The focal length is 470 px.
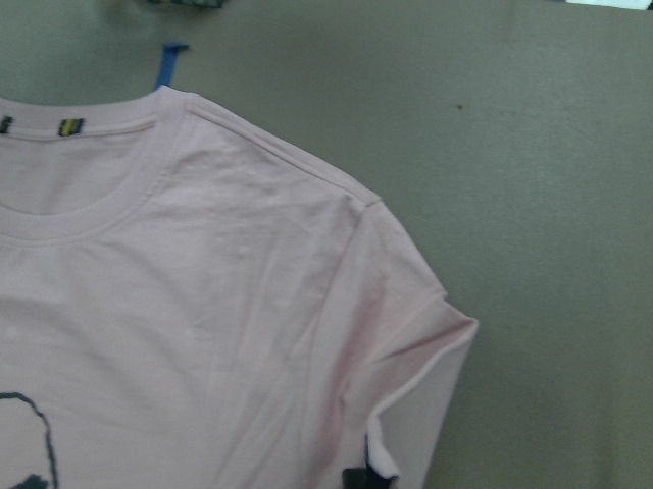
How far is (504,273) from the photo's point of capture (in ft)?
0.811

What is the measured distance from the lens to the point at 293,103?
288 mm

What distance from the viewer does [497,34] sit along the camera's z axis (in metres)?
0.284

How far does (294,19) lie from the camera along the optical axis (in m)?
0.303

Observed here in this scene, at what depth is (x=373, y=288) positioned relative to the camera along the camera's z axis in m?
0.252

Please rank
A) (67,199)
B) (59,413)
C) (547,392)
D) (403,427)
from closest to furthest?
(403,427), (547,392), (59,413), (67,199)

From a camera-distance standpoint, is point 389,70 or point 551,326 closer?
point 551,326

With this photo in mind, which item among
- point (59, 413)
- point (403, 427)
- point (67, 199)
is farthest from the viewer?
point (67, 199)

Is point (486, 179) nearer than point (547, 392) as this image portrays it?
No

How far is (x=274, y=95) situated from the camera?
0.954 feet

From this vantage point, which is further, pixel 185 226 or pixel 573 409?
pixel 185 226

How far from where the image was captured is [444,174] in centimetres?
26.5

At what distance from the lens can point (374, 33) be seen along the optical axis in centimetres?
29.4

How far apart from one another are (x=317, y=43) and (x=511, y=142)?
133 millimetres

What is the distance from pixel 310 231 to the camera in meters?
0.263

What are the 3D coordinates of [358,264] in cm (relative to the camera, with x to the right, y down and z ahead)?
(1.7, 1.2, 25.5)

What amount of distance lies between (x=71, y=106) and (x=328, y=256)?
19.8 centimetres

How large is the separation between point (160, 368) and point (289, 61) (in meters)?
0.197

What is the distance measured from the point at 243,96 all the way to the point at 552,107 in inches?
7.18

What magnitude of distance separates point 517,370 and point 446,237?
7.6cm

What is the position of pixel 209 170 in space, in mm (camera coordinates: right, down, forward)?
(-71, -43, 282)

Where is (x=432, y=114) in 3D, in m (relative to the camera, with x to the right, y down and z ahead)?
(0.061, -0.075, 0.276)

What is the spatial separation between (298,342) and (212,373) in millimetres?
48
